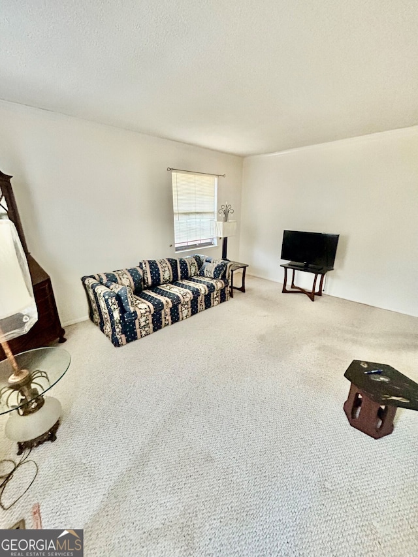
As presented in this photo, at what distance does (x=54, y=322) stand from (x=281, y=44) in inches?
121

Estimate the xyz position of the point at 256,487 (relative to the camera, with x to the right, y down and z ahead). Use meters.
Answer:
(0.27, 1.18, 1.27)

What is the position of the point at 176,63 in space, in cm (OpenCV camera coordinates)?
(-22, -148, 154)

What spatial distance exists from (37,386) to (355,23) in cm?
281

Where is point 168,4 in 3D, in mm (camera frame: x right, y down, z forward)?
(-198, -1329, 1085)

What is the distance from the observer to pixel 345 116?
8.05ft

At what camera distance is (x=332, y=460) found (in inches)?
55.4

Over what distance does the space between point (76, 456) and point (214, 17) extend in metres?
2.65

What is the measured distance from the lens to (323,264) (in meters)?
3.66

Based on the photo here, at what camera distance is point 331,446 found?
149 centimetres

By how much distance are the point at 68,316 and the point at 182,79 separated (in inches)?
114

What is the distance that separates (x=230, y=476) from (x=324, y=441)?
2.28 ft

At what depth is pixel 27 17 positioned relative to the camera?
1153mm

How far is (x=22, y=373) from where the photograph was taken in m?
1.36

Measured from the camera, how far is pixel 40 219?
2521 millimetres

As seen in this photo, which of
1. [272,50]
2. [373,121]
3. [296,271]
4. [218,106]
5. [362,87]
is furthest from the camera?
[296,271]

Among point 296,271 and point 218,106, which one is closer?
point 218,106

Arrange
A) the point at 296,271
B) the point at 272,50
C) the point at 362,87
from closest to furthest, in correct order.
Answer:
the point at 272,50 → the point at 362,87 → the point at 296,271

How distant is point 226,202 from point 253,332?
9.56 feet

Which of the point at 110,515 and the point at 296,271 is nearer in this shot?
the point at 110,515

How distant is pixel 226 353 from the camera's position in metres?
2.42

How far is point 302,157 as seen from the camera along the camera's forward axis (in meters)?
3.86
